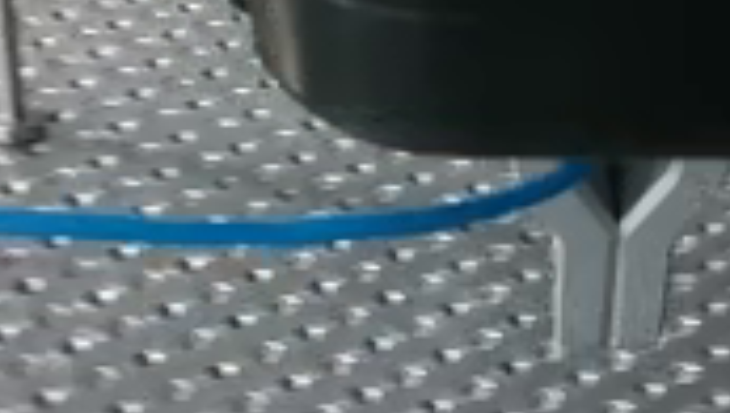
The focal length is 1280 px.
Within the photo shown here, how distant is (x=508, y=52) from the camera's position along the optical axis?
8.8 centimetres

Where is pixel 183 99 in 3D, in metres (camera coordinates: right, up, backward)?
(-0.062, 0.037, -0.457)

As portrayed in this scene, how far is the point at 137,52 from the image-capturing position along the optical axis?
18.75 inches

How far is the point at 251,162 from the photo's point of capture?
43.2cm

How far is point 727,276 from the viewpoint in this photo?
407mm

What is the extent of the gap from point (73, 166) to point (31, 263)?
0.152ft

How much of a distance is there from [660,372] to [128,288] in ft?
0.517

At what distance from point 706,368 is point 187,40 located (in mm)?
229

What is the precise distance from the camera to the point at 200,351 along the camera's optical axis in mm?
365

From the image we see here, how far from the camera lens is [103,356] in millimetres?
361

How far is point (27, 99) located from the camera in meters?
0.449

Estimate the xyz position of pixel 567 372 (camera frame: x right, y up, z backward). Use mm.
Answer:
(59, -49, -368)

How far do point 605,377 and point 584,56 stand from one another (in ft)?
0.959

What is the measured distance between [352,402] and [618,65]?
0.900 feet

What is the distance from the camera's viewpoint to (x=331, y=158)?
1.433 feet

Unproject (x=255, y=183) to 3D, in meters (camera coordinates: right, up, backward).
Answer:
(-0.035, 0.007, -0.423)

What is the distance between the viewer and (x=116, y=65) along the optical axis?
18.47 inches

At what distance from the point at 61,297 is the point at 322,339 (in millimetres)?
75
